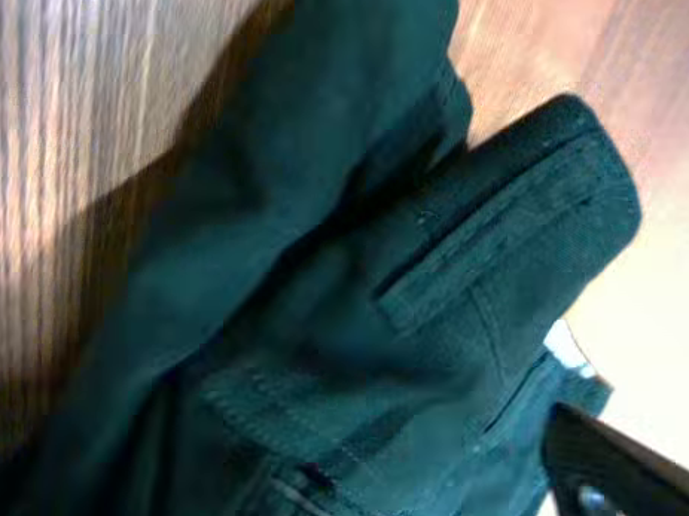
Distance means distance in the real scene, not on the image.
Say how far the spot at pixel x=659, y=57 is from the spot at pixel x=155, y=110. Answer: Looks like 9.6 in.
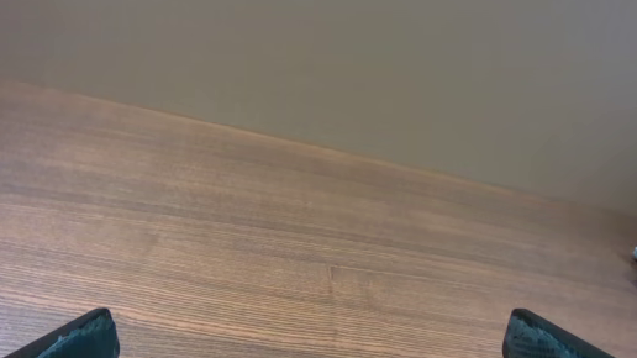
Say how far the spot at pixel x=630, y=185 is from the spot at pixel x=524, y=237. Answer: Looks like 12.5 in.
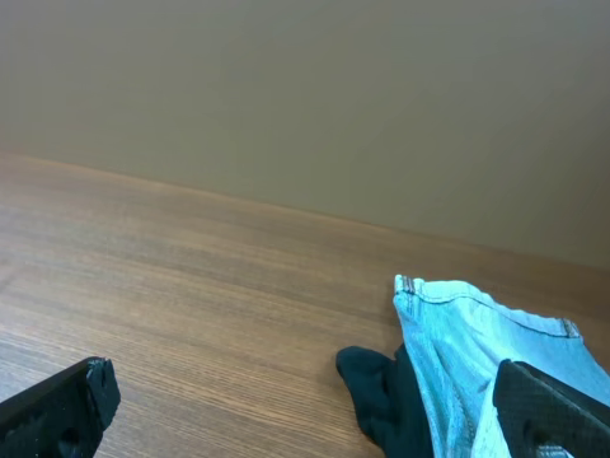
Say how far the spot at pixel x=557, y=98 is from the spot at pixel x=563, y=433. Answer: Looks like 21.3 in.
